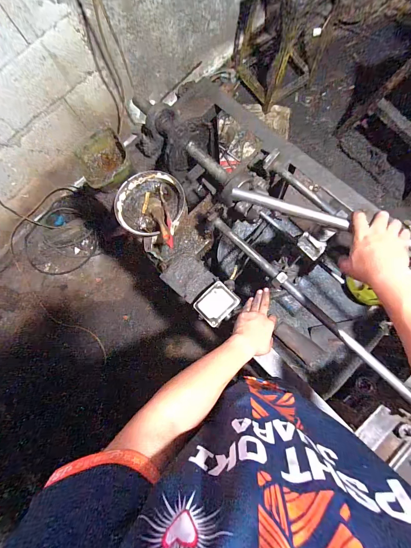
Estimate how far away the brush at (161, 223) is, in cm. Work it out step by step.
Opposite edges: (149, 199), (173, 246)
True size parallel to the image plane: about 12.7 cm
Size in pixels = sqrt((173 - 149)^2 + (246 - 199)^2) = 53 px
Focal length: about 260 px
Distance from the camera = focal length * true size / size in pixels = 260 * 12.7 / 53 = 62.3 cm
